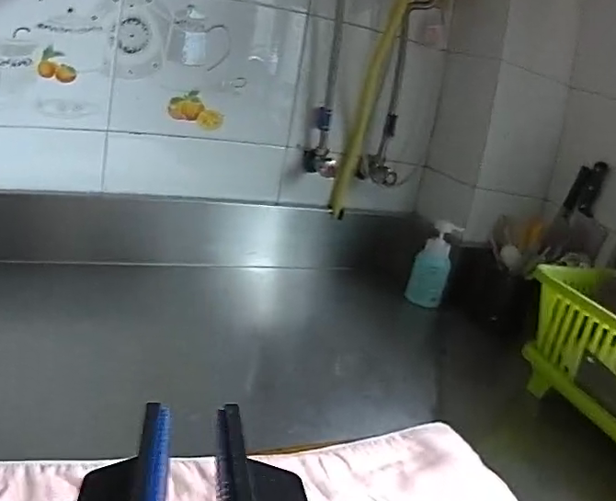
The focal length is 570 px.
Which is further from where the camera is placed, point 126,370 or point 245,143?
point 245,143

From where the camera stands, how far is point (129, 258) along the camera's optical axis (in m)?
0.97

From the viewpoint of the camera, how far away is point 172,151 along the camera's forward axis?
95.9 cm

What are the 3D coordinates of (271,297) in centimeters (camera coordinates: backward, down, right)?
(-96.2, 7.9, -6.1)

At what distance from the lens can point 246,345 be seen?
0.78 meters

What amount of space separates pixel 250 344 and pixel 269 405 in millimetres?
151

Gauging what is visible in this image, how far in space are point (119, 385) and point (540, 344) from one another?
2.019 ft

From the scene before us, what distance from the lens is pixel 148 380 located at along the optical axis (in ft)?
2.10

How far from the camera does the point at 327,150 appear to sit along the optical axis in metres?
1.07

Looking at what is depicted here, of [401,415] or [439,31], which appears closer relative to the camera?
[401,415]

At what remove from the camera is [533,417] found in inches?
29.50

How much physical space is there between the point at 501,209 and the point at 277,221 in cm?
46.4

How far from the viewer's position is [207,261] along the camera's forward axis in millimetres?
1039

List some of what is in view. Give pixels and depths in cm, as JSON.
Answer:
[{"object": "steel worktop", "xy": [94, 345], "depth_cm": 68.0}]

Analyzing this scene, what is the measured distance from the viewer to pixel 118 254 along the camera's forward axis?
3.132 ft

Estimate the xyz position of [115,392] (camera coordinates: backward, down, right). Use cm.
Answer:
(-59.6, 15.9, -21.3)

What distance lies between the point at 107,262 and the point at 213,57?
40.5 centimetres

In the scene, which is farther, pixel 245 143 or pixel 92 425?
pixel 245 143
